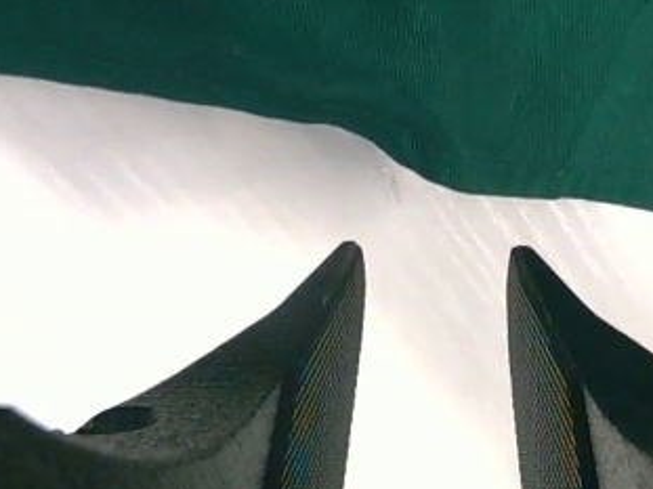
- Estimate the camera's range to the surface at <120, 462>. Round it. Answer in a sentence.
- From the lens, the surface at <120, 462> is about 0.04 metres away.
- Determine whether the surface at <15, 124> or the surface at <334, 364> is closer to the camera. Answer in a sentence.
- Between the surface at <15, 124> and the surface at <334, 364>, the one that comes first in depth is the surface at <334, 364>.
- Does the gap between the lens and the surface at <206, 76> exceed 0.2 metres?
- No.
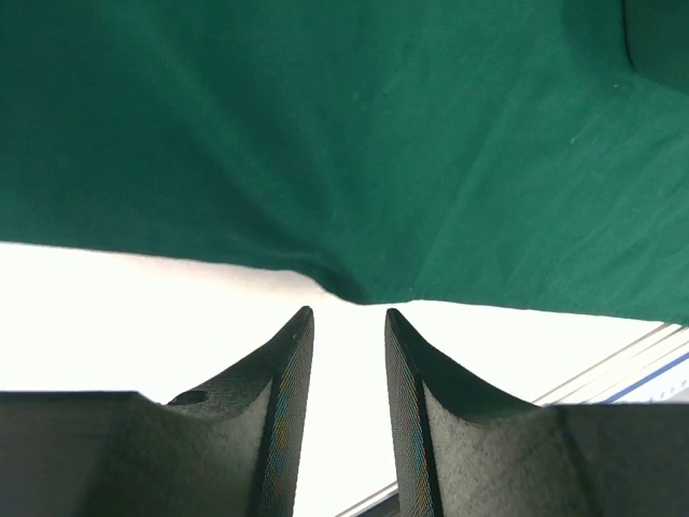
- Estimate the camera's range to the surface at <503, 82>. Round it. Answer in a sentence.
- From the lens, the surface at <503, 82> is about 0.13 metres away.
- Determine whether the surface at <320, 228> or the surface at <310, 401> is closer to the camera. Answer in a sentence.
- Between the surface at <320, 228> and the surface at <310, 401>, the one that comes first in depth is the surface at <320, 228>.
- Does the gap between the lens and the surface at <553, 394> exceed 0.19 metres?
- Yes.
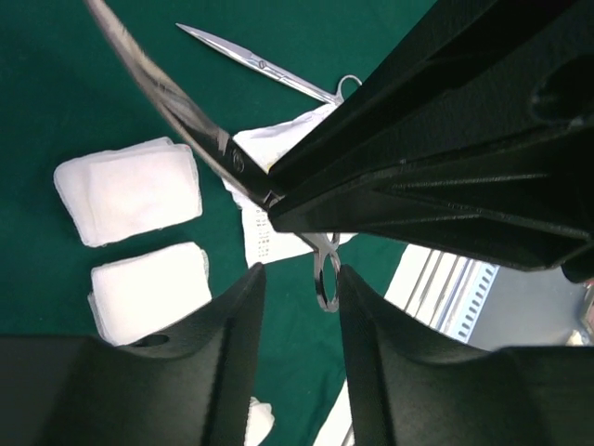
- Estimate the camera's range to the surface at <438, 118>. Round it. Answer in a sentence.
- From the lens, the surface at <438, 118> is about 0.07 metres away.
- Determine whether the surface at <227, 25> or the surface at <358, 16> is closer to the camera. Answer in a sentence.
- Between the surface at <227, 25> and the surface at <358, 16>, the one that comes first in depth is the surface at <227, 25>.
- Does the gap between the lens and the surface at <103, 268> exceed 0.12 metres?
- Yes.
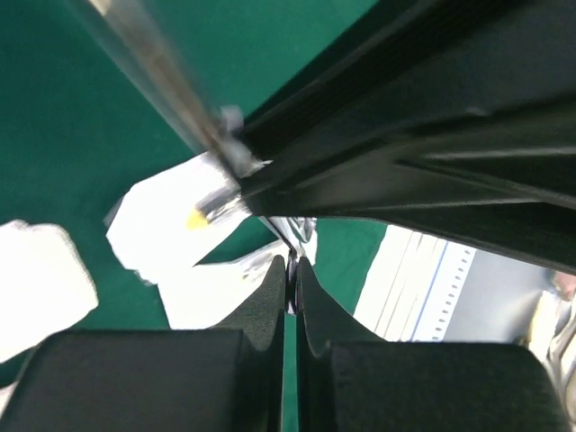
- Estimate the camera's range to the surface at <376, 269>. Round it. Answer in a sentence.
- From the lens, the surface at <376, 269> is about 0.32 metres away.
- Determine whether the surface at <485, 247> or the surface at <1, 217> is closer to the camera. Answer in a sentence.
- Between the surface at <485, 247> and the surface at <1, 217>, the one that comes first in depth is the surface at <485, 247>.
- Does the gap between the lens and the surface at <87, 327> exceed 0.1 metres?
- Yes.
